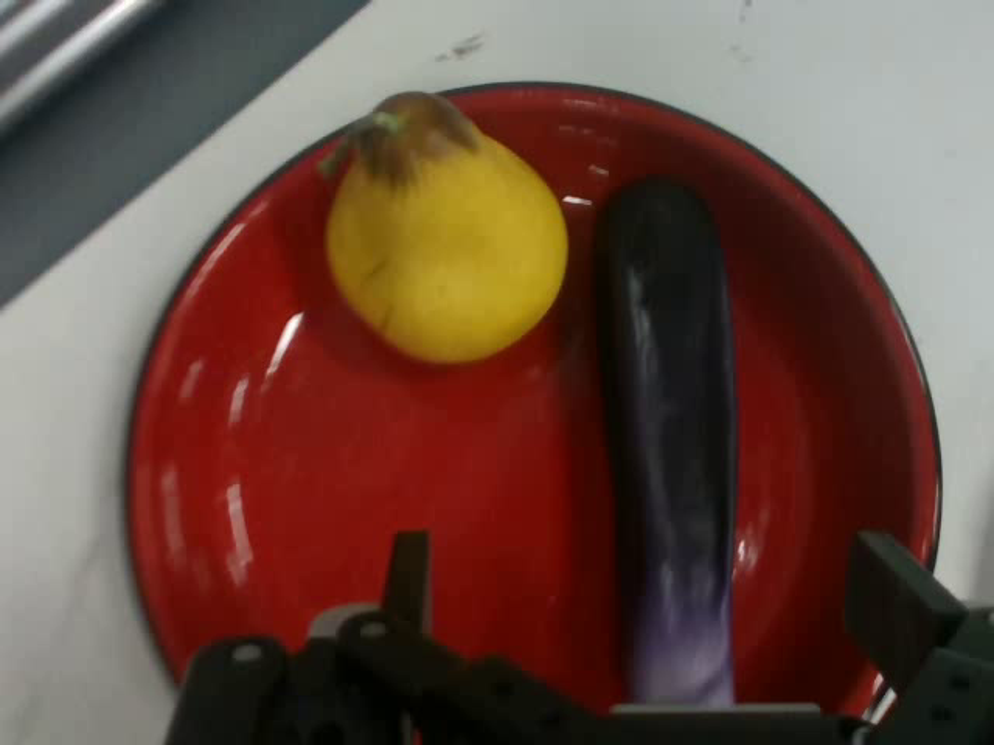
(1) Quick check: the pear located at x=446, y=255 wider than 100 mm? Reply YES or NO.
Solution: NO
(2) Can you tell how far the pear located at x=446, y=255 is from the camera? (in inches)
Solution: 9.8
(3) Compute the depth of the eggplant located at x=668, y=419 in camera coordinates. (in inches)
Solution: 10.5
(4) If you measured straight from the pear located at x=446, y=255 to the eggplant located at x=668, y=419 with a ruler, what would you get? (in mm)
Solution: 78
